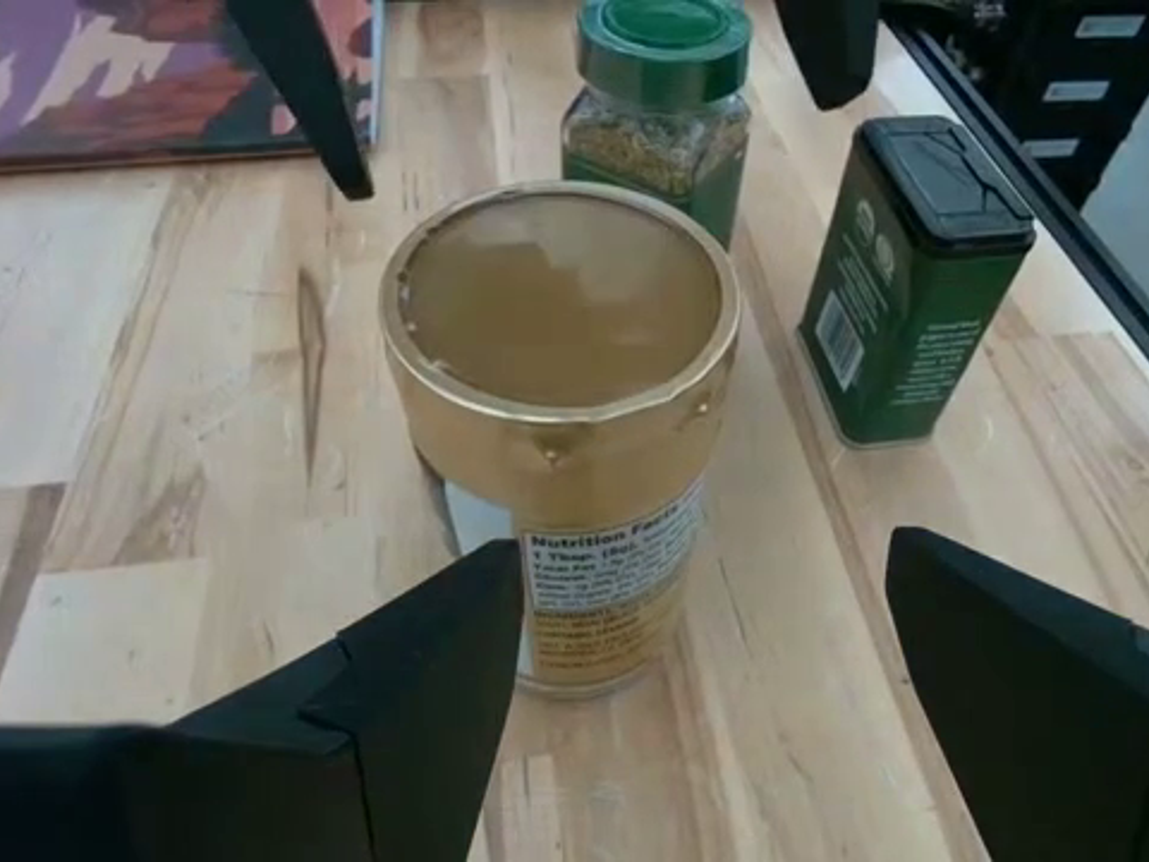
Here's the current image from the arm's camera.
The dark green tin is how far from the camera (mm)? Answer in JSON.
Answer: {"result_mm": 200}
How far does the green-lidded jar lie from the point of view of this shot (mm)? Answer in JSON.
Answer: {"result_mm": 194}
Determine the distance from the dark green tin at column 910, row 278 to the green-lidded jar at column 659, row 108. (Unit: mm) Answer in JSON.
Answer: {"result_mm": 78}
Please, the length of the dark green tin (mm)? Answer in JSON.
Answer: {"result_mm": 95}
